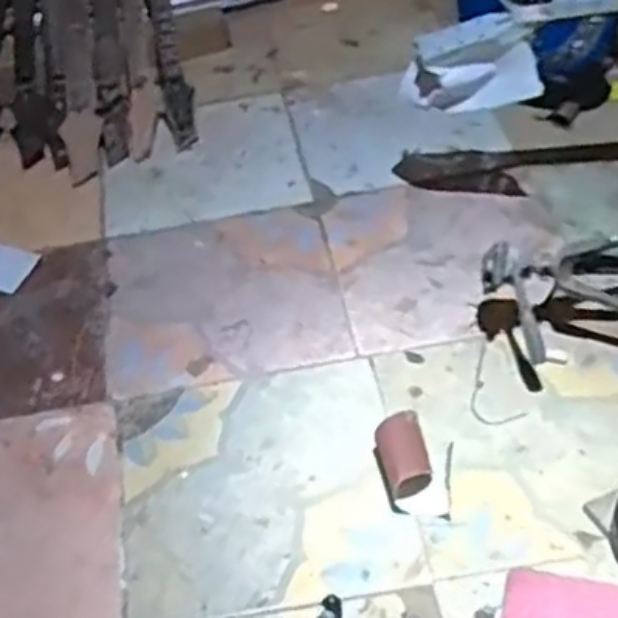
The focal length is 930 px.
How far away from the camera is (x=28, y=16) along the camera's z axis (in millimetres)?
2090

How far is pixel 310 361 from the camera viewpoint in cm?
146.7

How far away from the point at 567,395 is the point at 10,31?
1457mm

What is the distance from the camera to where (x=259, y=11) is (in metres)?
2.11

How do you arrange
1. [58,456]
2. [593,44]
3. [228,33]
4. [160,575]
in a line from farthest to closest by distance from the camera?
[228,33] > [593,44] > [58,456] > [160,575]

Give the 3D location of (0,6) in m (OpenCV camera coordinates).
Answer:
(-0.698, -0.684, 2.077)

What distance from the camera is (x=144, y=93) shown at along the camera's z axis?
1.92m

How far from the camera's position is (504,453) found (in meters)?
1.33

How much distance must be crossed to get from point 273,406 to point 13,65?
43.23 inches

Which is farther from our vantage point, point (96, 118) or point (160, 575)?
point (96, 118)

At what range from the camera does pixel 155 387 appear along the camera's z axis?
1.45 meters

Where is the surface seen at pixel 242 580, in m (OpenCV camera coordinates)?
(-0.087, 0.353, 1.206)

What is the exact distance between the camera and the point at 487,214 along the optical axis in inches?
65.12

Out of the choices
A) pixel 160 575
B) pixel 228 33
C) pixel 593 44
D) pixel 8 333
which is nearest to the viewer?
pixel 160 575

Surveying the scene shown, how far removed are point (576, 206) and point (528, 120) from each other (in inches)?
10.46

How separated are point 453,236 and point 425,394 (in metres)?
0.35

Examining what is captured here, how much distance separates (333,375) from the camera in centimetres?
143.3

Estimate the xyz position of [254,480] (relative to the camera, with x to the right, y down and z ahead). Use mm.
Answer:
(-78, 244, 1318)

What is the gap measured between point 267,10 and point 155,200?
0.63 metres

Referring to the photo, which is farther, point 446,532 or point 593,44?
point 593,44

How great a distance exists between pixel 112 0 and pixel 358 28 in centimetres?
55.7

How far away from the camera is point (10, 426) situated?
140.7 centimetres

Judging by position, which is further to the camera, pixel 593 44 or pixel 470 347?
pixel 593 44
